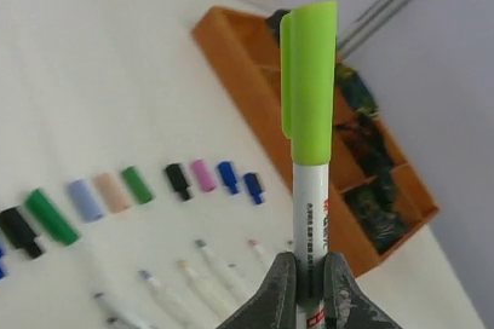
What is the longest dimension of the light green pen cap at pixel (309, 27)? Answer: about 4.0 centimetres
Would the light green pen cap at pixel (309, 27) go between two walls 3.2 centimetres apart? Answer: yes
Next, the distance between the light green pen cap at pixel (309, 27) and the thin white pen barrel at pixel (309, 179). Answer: about 4.0 centimetres
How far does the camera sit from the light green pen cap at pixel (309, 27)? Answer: about 11.5 centimetres
